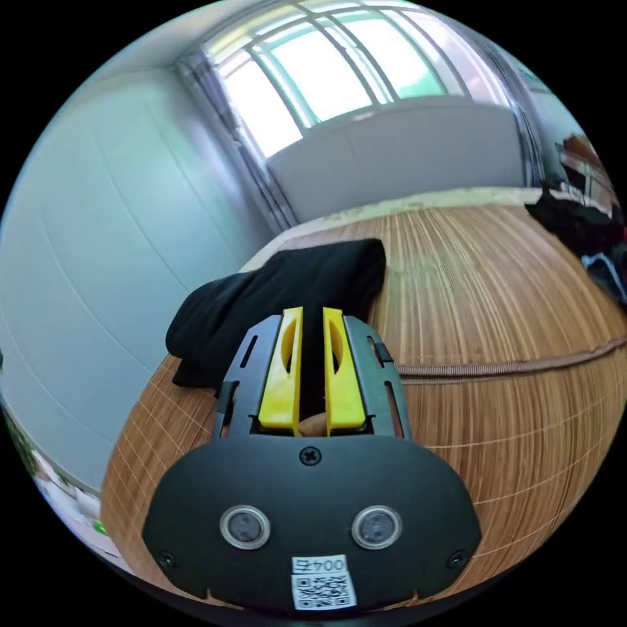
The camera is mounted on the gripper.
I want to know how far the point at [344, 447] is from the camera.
4.6 cm.
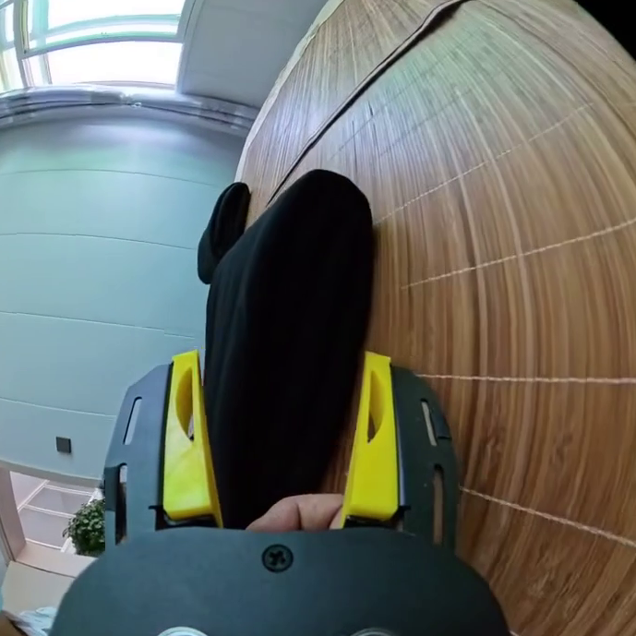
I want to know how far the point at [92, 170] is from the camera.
132.5 cm.
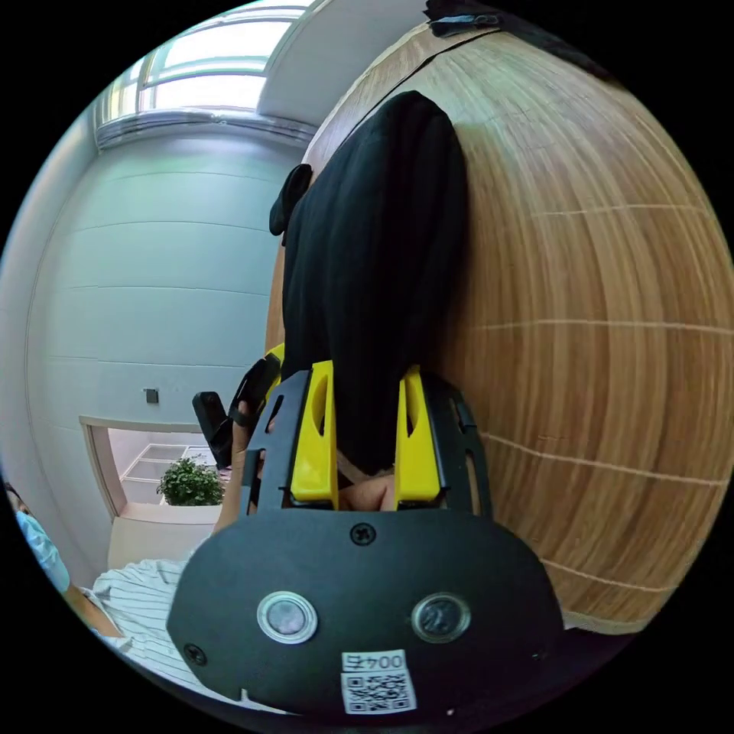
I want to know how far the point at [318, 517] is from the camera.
4.9 cm.
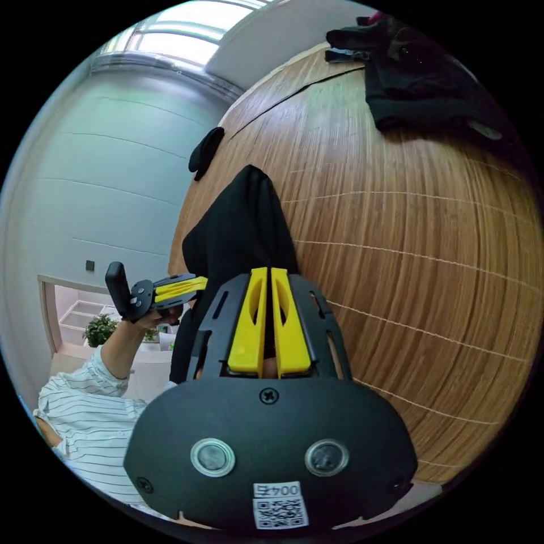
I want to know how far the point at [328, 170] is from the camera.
21.5 cm.
